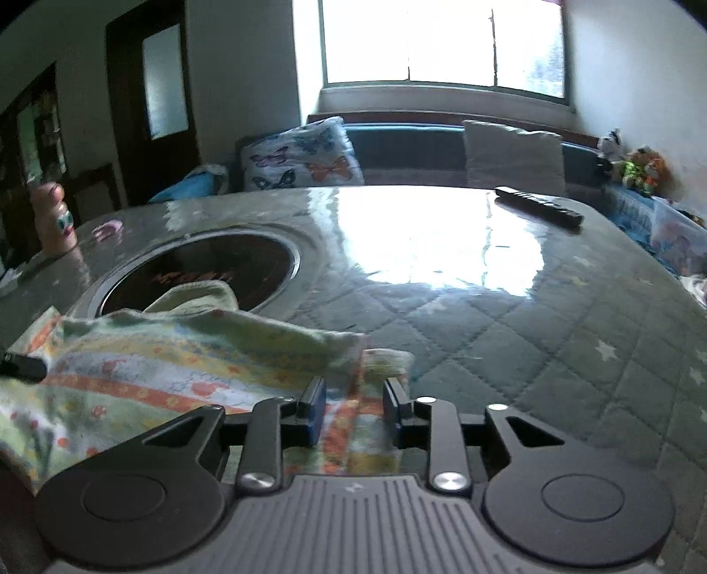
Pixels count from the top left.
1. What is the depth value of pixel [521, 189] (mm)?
Close to 1526 millimeters.
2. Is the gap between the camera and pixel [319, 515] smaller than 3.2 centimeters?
No
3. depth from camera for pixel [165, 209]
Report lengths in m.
Around 0.571 meters.
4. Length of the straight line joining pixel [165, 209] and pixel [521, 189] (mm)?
approx 1660 millimeters
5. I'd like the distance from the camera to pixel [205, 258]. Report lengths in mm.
Depth: 360 millimeters.
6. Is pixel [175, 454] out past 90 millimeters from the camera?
No
